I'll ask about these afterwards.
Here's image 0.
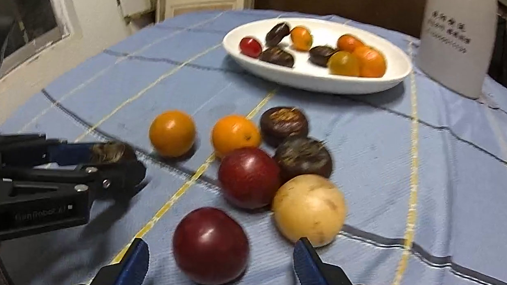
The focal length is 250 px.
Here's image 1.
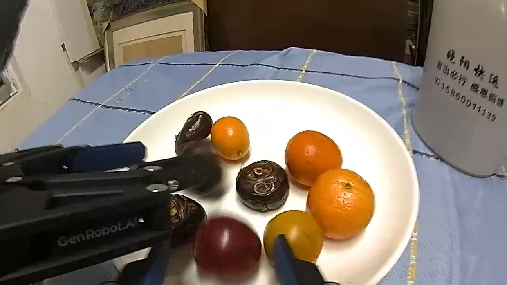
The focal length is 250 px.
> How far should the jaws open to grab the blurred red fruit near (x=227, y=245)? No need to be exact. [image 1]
4 cm
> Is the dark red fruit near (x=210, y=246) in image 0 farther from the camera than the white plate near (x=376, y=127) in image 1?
no
